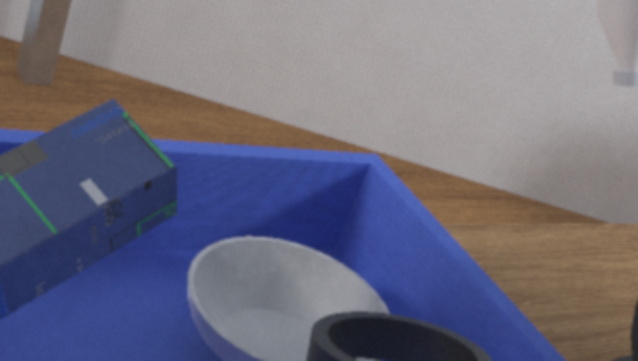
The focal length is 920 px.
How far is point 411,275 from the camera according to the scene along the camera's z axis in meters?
0.587

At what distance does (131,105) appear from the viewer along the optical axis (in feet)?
8.944

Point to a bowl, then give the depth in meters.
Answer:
[270,305], 0.564 meters

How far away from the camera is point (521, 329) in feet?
1.668

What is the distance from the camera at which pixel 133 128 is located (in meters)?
0.424

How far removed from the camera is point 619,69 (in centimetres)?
81.8

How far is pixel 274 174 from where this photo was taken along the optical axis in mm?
593
